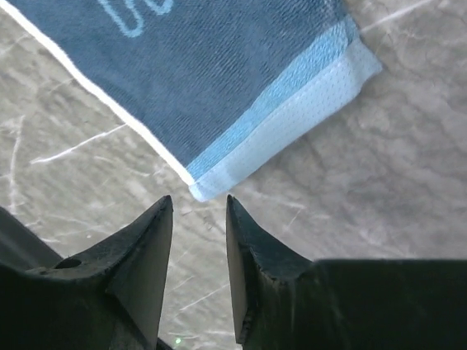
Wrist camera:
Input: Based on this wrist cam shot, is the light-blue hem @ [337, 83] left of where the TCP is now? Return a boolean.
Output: false
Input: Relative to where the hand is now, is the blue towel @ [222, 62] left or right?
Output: right
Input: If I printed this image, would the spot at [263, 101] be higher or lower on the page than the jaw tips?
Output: higher
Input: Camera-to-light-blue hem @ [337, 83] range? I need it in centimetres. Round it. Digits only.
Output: 14
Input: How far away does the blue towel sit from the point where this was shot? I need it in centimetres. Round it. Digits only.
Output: 16
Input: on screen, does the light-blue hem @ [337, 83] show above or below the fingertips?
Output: above
